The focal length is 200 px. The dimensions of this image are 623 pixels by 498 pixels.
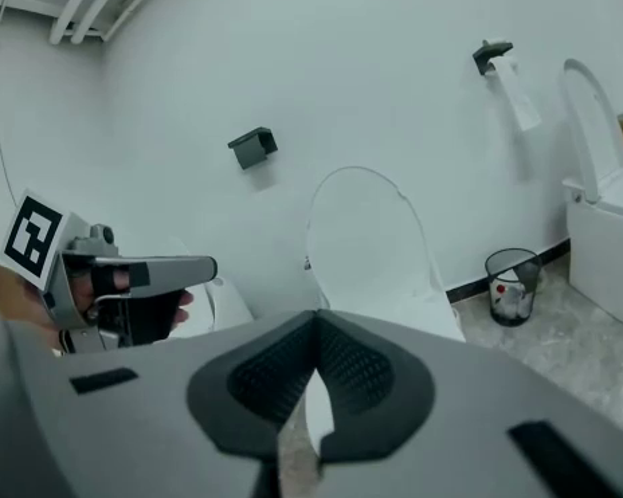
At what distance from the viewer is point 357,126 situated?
69.8 centimetres

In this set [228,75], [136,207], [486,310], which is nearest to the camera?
[228,75]

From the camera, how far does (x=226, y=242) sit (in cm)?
106.8

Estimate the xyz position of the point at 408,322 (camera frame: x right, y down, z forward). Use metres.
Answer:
(0.245, 0.195, 0.488)

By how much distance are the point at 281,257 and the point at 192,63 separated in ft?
3.740

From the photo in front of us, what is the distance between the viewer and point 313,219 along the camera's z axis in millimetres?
613

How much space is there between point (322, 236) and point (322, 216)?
2.42 inches

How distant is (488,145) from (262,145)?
3.173 feet

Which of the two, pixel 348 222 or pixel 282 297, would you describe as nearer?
pixel 348 222

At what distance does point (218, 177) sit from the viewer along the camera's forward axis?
0.926 meters

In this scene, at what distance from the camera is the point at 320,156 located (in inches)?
30.77

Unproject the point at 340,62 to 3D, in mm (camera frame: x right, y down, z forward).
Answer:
(116, -738, 597)

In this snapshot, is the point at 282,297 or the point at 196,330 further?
the point at 282,297

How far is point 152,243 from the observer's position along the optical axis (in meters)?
1.248

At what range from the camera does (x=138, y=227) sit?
4.037ft

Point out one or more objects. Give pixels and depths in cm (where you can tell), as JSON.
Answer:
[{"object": "wire waste bin", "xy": [509, 283]}, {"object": "black holder", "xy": [251, 145], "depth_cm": 72.8}, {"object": "lid", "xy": [363, 228], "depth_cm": 57.4}]

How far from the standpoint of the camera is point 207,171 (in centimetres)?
92.5

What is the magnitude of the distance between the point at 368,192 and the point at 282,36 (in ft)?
2.637
